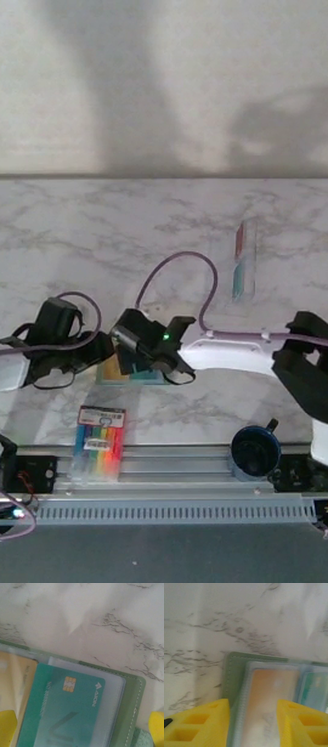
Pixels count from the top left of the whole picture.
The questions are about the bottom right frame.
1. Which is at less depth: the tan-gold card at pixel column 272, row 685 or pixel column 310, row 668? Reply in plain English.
Checking the tan-gold card at pixel column 272, row 685 against pixel column 310, row 668, the one with less depth is the tan-gold card at pixel column 272, row 685.
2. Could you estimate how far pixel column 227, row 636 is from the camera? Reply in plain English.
Pixel column 227, row 636 has a depth from the camera of 8.6 centimetres.
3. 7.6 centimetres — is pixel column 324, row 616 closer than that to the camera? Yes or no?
no
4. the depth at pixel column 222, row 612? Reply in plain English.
Pixel column 222, row 612 sits 8.1 centimetres from the camera.
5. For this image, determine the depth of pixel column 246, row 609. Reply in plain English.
The z-distance from the camera to pixel column 246, row 609 is 8.9 centimetres.
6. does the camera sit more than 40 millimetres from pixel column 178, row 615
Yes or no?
yes
